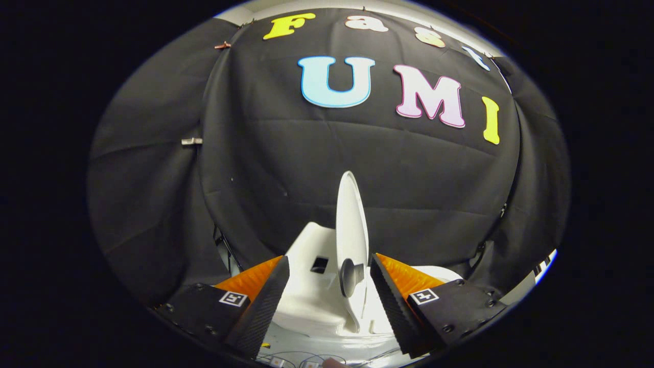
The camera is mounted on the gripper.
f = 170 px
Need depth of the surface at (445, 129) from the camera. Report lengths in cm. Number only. 57.0
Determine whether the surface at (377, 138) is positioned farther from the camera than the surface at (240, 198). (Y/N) N
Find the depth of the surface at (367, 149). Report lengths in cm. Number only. 63.7
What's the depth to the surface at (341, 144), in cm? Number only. 63.8
